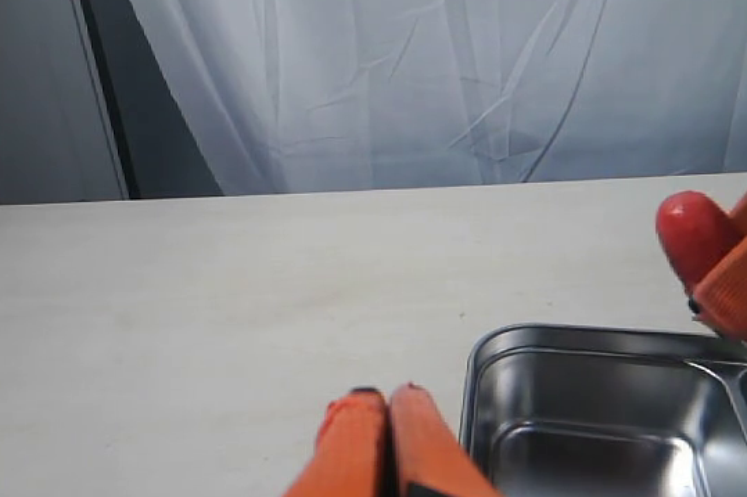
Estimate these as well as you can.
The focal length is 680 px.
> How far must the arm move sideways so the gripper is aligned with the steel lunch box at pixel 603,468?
It's 12.0 centimetres right.
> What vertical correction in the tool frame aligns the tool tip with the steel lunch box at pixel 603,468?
A correction of 16.5 centimetres down.
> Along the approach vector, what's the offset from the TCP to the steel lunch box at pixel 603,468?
20.7 centimetres from the fingertips.
